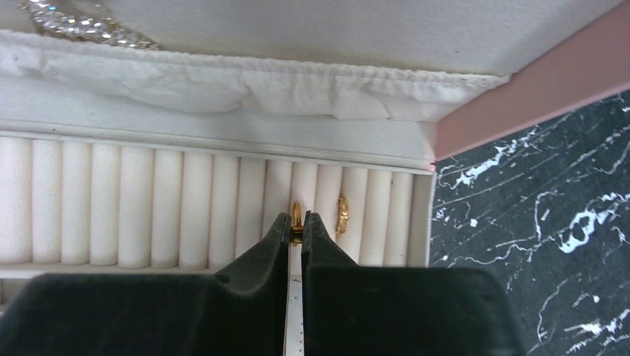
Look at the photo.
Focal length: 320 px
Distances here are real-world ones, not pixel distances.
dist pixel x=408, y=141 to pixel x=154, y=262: 0.139 metres.
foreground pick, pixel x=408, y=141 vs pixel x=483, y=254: Pixel x=408, y=141.
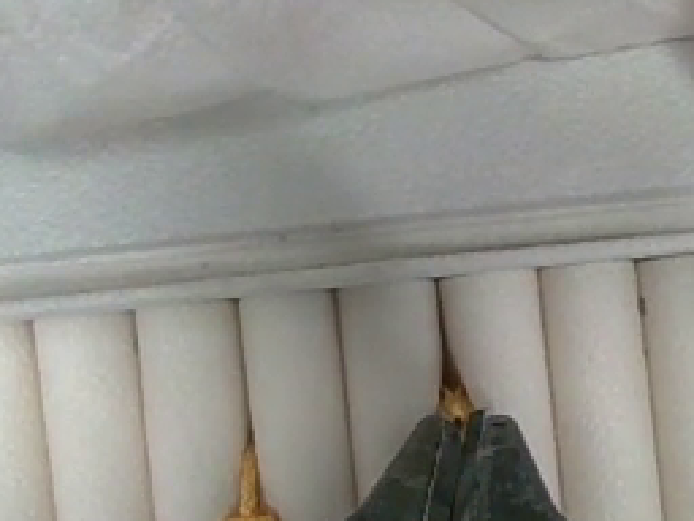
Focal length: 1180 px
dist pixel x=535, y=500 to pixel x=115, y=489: 0.071 metres.
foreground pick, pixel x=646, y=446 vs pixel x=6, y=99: Pixel x=6, y=99.
